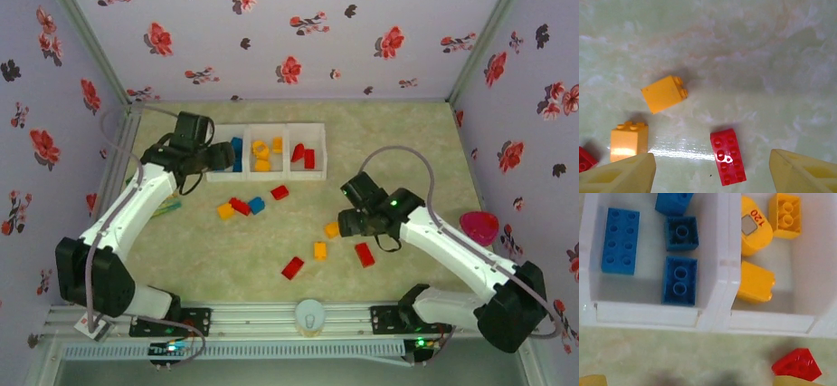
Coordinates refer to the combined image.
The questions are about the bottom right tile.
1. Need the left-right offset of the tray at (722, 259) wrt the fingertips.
right: 27 mm
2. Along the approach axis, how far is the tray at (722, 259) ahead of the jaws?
144 mm
